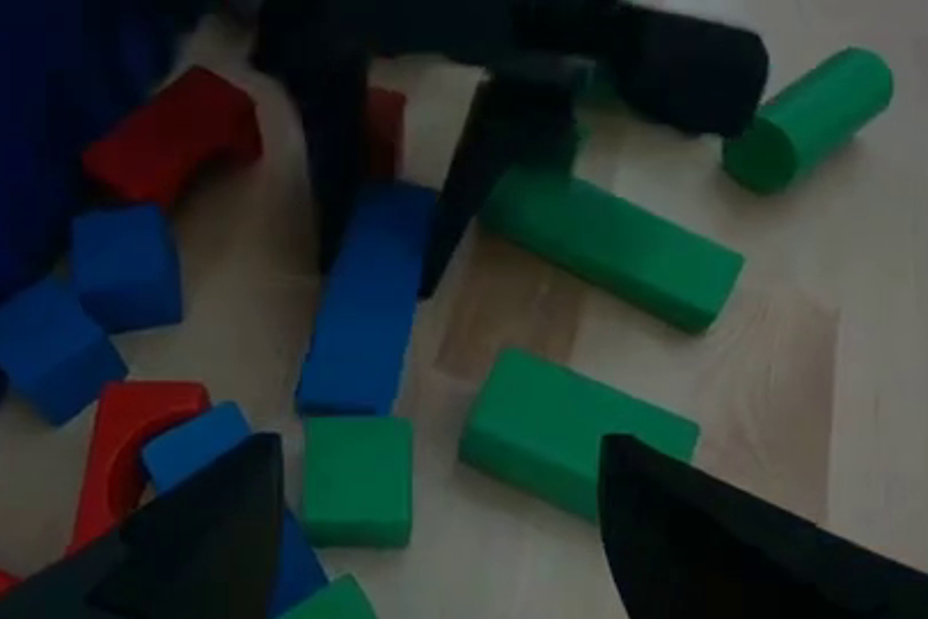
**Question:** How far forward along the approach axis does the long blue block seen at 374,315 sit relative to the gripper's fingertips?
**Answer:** Roughly 5.0 inches.

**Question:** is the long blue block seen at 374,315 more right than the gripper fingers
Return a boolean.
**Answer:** False

